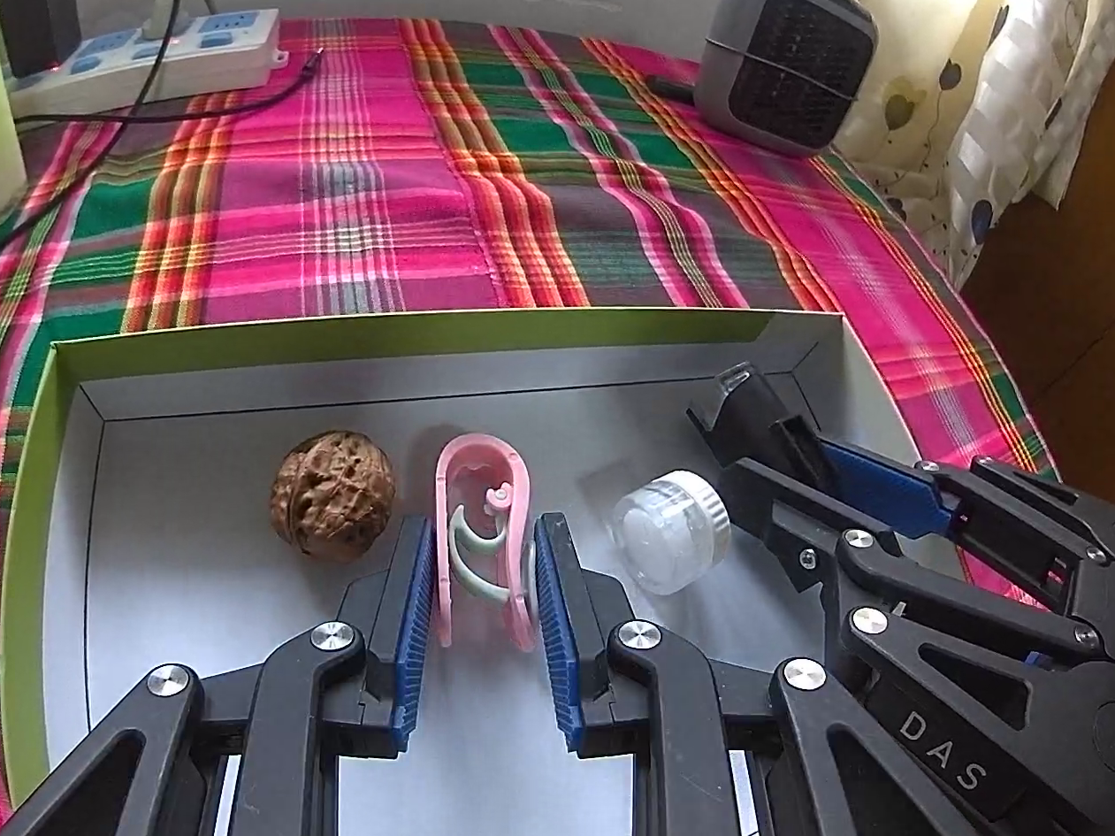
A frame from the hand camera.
**Question:** Pushing it away from the image centre, which direction does the walnut go: right or left?
**Answer:** left

**Question:** Which half, bottom or top, does the walnut occupy after the frame is given a three-quarter turn anticlockwise?
**Answer:** top

